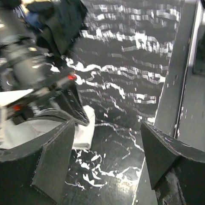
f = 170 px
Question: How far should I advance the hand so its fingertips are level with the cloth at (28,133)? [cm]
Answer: The cloth at (28,133): 6.9 cm.

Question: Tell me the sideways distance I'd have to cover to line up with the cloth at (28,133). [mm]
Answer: That's 143 mm to the left.

